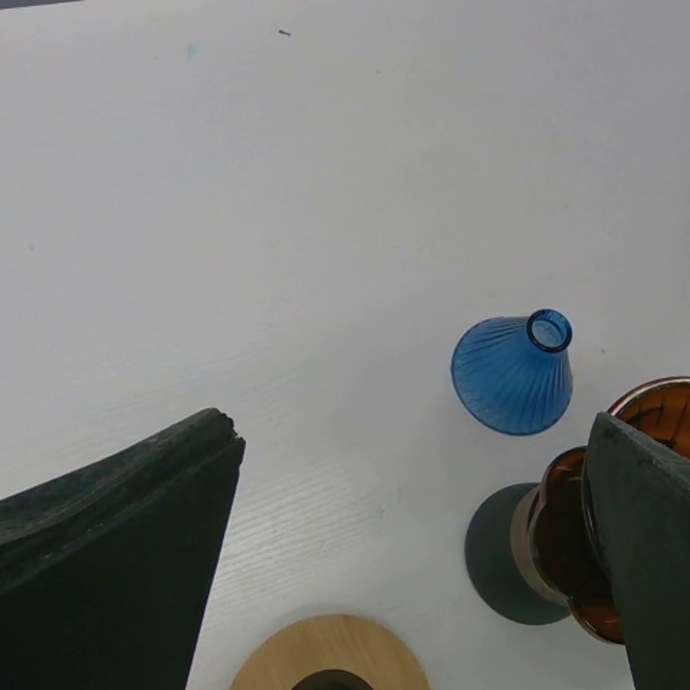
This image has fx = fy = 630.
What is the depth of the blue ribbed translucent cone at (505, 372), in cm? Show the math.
Actual size ~ 8.6 cm
Opposite edges: (452, 372), (571, 372)
Size in pixels = 571 - 452 = 119 px
Distance = focal length * actual size / size in pixels = 630 * 8.6 / 119 = 45.5 cm
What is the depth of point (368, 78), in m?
0.562
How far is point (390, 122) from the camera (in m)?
0.547
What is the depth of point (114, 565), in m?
0.093
